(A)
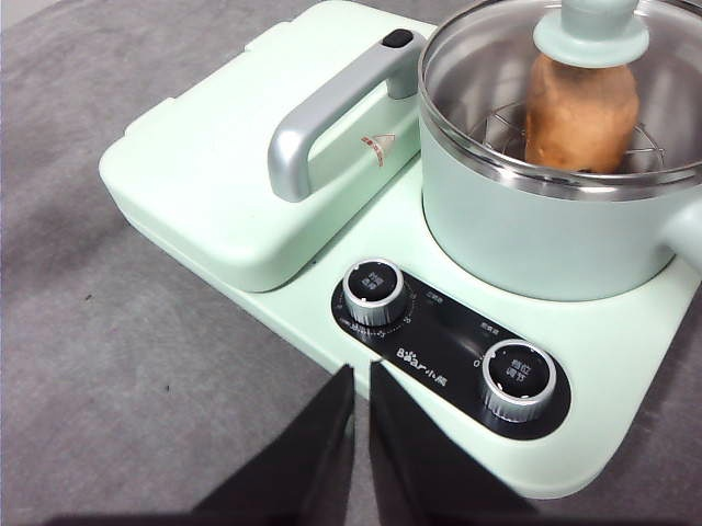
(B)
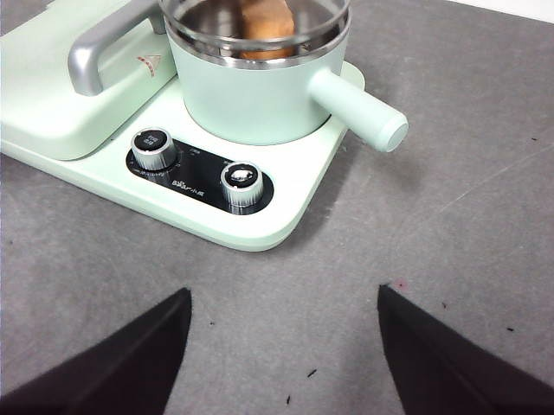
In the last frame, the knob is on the left.
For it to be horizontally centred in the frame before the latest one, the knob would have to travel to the left.
